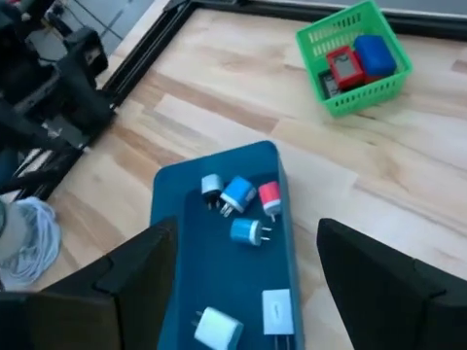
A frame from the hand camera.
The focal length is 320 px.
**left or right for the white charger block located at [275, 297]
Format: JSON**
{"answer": "right"}

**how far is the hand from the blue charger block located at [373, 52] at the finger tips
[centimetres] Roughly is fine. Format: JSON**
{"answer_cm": 41}

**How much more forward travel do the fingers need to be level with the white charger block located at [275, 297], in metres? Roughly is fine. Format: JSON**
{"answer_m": 0.19}

